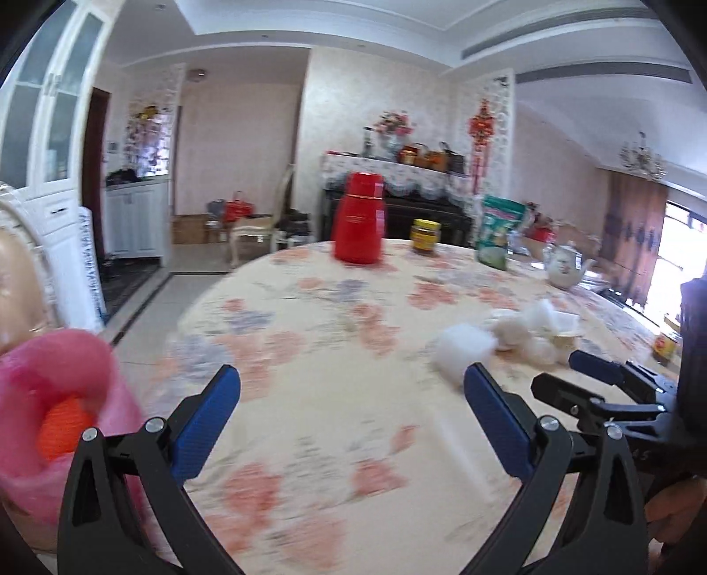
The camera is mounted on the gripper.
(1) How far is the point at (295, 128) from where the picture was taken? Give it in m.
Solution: It's about 3.357 m away.
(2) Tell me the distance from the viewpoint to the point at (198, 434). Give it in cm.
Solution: Around 6.8 cm.
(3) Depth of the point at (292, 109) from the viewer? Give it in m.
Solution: It's about 3.230 m away.
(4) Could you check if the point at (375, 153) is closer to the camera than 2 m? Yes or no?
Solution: No.
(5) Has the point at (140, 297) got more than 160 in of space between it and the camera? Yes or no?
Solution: No.
